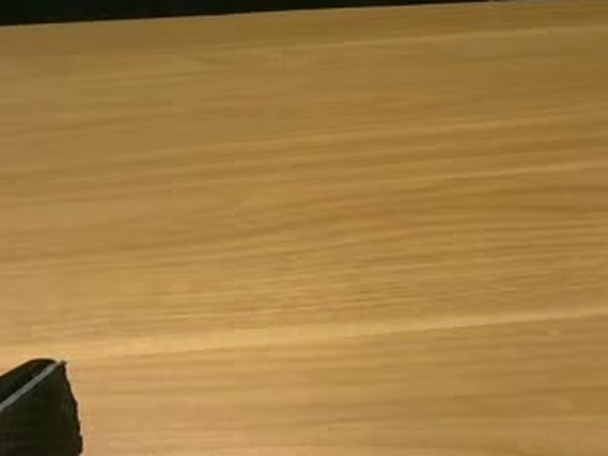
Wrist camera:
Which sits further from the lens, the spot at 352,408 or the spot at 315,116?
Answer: the spot at 315,116
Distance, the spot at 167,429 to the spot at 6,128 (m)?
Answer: around 0.266 metres
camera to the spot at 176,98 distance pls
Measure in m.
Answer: around 0.497 metres
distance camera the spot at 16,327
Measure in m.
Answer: around 0.345 metres
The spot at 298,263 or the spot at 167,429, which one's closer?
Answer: the spot at 167,429
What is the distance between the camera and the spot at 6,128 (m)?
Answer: around 0.485 metres
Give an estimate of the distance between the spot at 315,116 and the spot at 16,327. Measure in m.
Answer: around 0.202 metres
